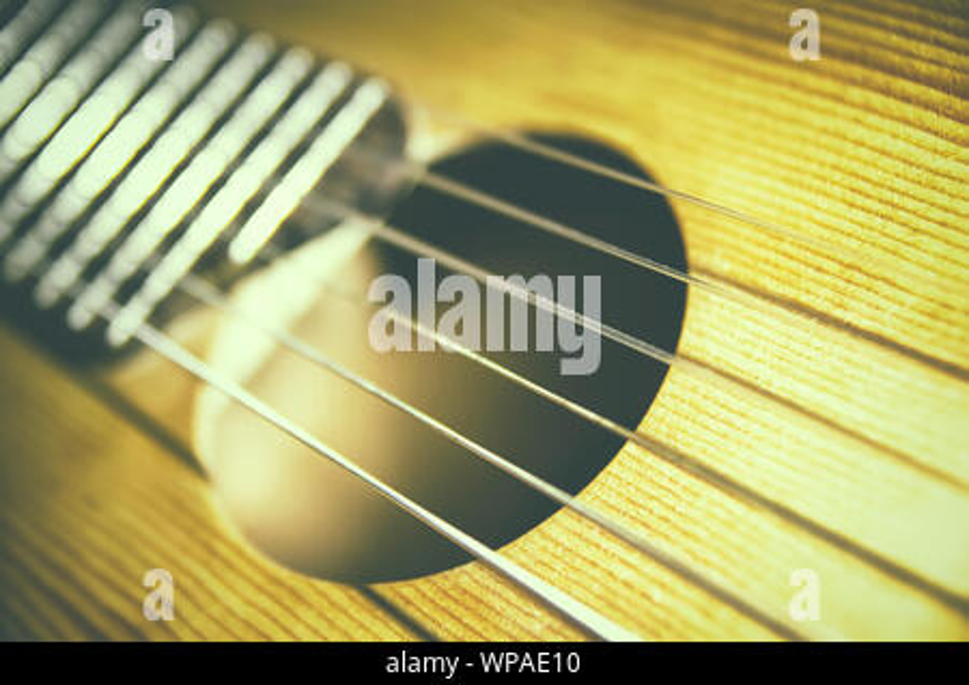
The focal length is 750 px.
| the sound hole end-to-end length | 8.8 centimeters |
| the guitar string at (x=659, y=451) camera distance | 11.1 centimeters |
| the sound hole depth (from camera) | 12.6 centimeters |
